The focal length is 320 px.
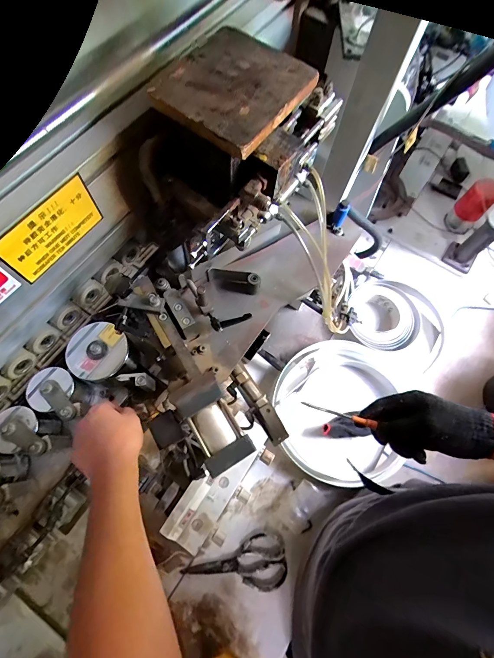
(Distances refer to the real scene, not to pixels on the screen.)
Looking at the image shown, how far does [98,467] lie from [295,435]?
1.860ft

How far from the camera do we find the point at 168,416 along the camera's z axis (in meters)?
0.496

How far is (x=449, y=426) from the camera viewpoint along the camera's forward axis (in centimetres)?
39.0

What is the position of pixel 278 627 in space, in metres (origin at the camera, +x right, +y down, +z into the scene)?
(0.069, 0.645, 0.684)

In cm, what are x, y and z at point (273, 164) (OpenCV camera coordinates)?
(3.3, -20.5, 39.4)

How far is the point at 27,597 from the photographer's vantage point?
0.711 m

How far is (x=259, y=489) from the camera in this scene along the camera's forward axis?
2.593 ft

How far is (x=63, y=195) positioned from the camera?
1.291ft

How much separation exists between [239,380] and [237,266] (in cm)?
22.1

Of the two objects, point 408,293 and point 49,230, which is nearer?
point 49,230

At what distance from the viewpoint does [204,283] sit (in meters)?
0.620

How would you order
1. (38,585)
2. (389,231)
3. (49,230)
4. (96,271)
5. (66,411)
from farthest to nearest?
1. (389,231)
2. (38,585)
3. (96,271)
4. (66,411)
5. (49,230)

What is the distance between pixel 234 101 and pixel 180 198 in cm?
15.1

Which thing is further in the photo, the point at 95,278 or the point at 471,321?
the point at 471,321

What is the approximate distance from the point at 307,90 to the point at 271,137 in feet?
0.223

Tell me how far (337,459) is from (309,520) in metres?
0.158

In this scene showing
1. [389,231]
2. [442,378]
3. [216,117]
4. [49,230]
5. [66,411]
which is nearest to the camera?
[216,117]

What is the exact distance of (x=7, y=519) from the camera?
490 millimetres

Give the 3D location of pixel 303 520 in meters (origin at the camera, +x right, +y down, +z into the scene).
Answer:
(0.130, 0.443, 0.730)

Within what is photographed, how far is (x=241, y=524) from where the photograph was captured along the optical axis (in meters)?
0.763

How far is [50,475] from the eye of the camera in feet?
1.691

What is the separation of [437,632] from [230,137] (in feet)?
1.523
